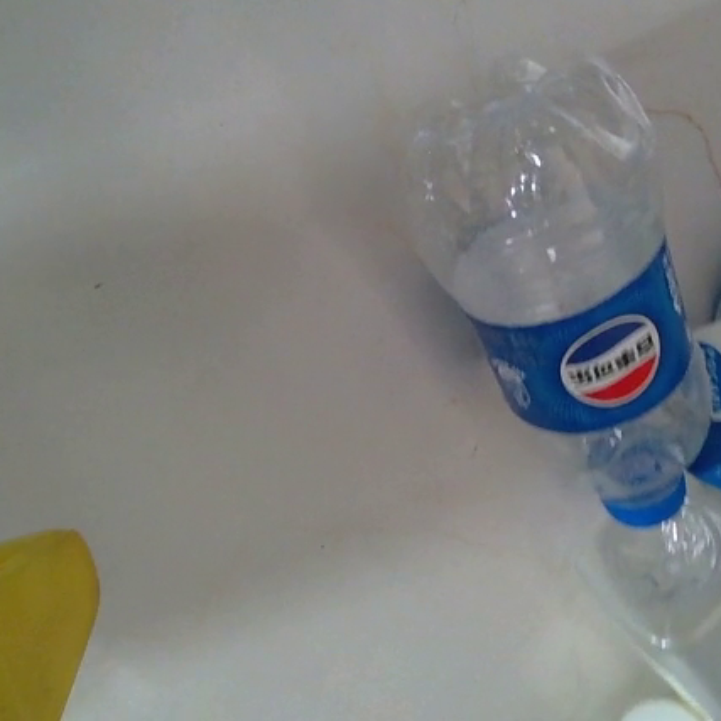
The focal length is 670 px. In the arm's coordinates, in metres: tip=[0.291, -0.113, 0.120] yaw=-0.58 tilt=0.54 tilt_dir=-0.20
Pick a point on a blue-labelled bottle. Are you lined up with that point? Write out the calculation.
Blue-labelled bottle: pixel (534, 193)
Going straight down, the gripper lands at: (239, 364)
Gap right in the image ≈ 0.055 m
Gap up in the image ≈ 0.046 m
Image right, in the arm's axes = (cos(yaw), sin(yaw)) = (cos(-0.58), sin(-0.58)) = (0.836, -0.548)
Image up, in the arm's axes = (-sin(yaw), cos(yaw)) = (0.548, 0.836)
Move = gap right × image right + gap up × image up = 0.055 × (0.836, -0.548) + 0.046 × (0.548, 0.836) = (0.071, 0.008) m
Goal = tip + move = (0.291, -0.113) + (0.071, 0.008) = (0.362, -0.105) m
Distance to move = √(0.071² + 0.008²) = 0.071 m
Lined up (within 0.02 m)? 0.071 ≥ 0.02, so no
